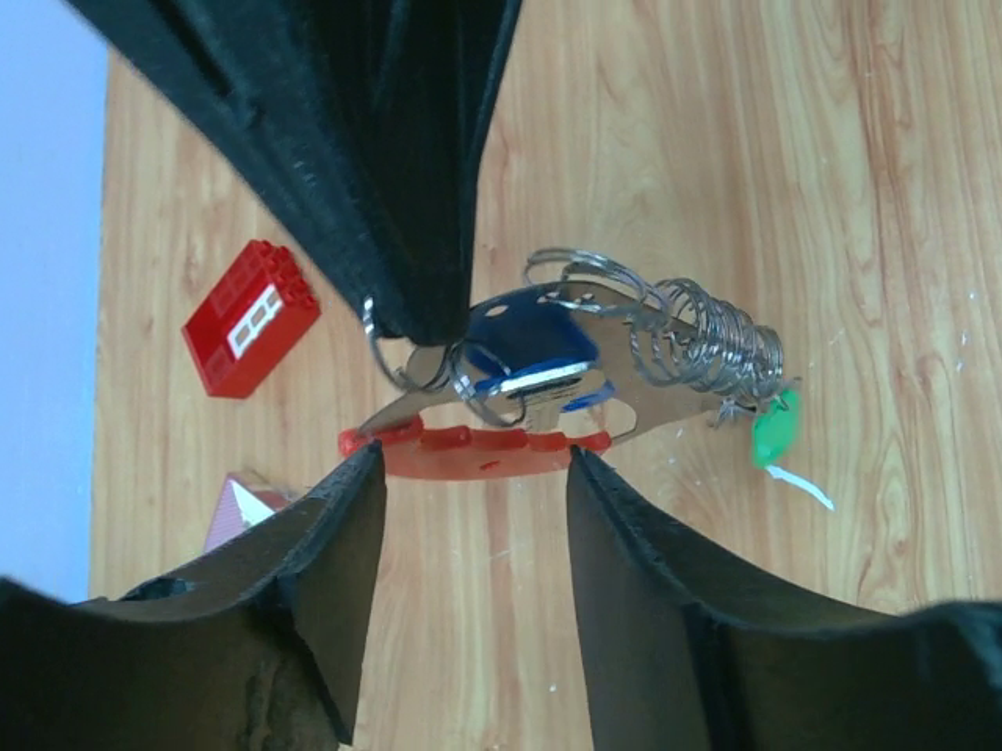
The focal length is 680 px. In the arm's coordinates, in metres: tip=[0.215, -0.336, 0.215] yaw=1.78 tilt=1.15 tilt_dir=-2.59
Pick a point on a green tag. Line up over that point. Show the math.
Green tag: pixel (775, 423)
Where the gripper would land: (731, 473)
Error right in the picture ≈ 0.023 m
Error up in the picture ≈ 0.021 m
Picture right, in the arm's axes = (cos(yaw), sin(yaw)) = (cos(1.78), sin(1.78)) = (-0.208, 0.978)
Picture up, in the arm's axes = (-sin(yaw), cos(yaw)) = (-0.978, -0.208)
Move = error right × picture right + error up × picture up = 0.023 × (-0.208, 0.978) + 0.021 × (-0.978, -0.208) = (-0.025, 0.018) m
New position = tip + move = (0.215, -0.336) + (-0.025, 0.018) = (0.190, -0.318) m
Length of the move = √((-0.025)² + 0.018²) = 0.031 m
Already lined up (within 0.02 m)? 0.031 ≥ 0.02, so no
